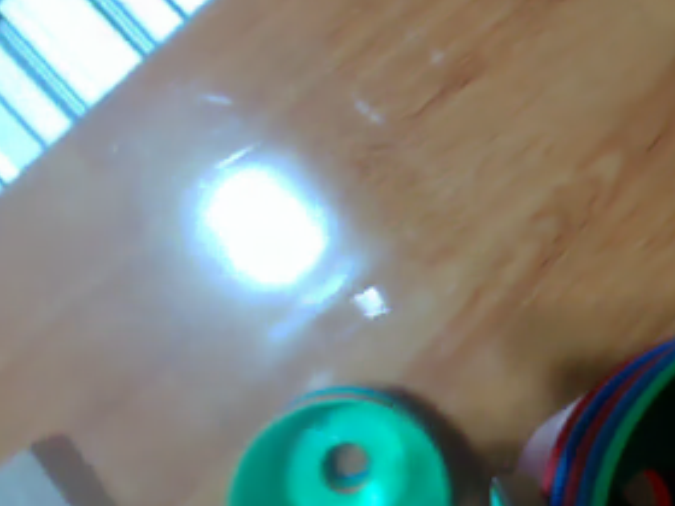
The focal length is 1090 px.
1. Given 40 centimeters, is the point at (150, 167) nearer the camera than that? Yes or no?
no
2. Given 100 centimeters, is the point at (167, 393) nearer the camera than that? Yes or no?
yes
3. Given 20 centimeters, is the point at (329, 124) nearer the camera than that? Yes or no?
no
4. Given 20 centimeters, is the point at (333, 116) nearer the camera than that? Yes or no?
no
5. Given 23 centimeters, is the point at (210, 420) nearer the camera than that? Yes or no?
no
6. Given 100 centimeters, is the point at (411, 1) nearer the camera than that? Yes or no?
yes
